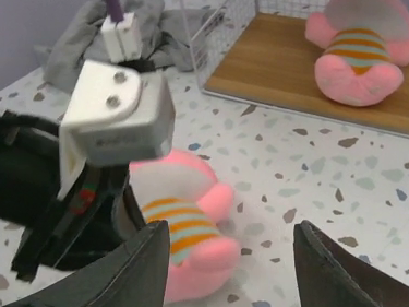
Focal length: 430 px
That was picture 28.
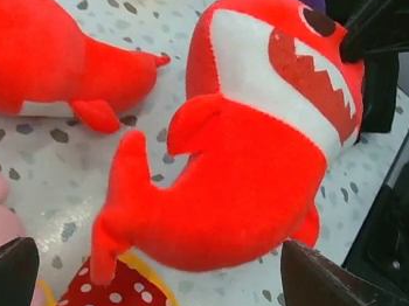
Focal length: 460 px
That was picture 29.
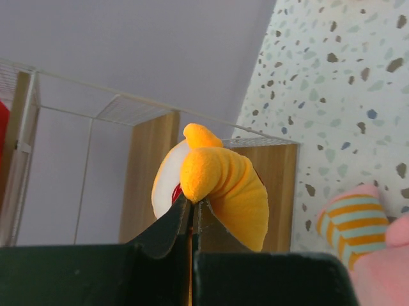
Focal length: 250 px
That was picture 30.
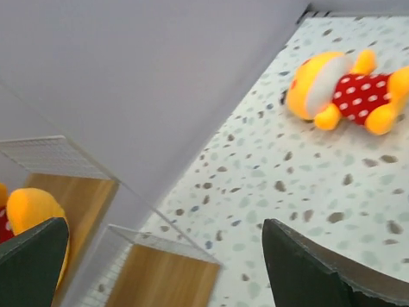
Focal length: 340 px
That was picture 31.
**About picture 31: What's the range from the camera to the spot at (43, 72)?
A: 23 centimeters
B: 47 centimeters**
B: 47 centimeters

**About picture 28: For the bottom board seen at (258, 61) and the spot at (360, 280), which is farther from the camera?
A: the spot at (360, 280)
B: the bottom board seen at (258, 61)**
B: the bottom board seen at (258, 61)

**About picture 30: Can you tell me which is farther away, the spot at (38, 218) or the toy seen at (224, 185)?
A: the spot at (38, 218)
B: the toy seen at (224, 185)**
A: the spot at (38, 218)

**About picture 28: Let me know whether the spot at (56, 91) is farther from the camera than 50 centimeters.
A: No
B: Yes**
B: Yes

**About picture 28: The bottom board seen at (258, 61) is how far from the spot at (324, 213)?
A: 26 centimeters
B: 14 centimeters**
A: 26 centimeters

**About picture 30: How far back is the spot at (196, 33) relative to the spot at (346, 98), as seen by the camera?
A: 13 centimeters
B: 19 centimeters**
A: 13 centimeters

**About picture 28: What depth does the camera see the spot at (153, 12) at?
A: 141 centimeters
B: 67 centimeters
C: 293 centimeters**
B: 67 centimeters

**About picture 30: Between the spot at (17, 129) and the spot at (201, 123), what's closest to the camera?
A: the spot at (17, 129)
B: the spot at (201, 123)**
A: the spot at (17, 129)

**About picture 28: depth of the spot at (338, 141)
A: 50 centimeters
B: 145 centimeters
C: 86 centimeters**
A: 50 centimeters

